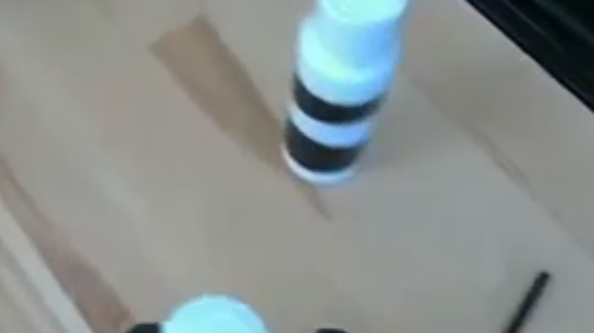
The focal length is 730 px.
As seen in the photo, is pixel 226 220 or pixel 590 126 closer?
pixel 226 220

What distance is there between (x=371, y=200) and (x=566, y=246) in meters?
0.08

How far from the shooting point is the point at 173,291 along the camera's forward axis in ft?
0.92

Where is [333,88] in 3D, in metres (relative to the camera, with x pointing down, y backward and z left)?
(-0.025, -0.250, -0.011)

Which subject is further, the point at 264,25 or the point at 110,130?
the point at 264,25

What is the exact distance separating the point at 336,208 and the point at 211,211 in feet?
0.17

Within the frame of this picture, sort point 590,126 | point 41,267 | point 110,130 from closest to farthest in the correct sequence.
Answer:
1. point 41,267
2. point 110,130
3. point 590,126

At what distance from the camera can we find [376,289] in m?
0.29

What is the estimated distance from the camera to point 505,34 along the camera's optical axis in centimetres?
35.8

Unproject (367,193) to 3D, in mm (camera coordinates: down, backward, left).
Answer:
(12, -309, -28)

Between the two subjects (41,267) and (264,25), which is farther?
(264,25)

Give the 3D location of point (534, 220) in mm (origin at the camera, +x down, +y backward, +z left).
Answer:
(23, -310, -94)

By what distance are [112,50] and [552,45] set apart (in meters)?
0.20

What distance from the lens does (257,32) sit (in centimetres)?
34.5

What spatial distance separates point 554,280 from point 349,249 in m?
0.08

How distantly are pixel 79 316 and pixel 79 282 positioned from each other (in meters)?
0.01

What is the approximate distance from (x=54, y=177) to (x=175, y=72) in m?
0.07

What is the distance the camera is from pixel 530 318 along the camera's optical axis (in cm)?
28.9

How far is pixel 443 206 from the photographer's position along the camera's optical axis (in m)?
0.31

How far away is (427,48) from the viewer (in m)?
0.35

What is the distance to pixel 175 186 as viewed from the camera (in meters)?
0.30

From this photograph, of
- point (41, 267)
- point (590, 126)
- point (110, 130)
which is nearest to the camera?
point (41, 267)

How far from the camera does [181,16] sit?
0.35 metres
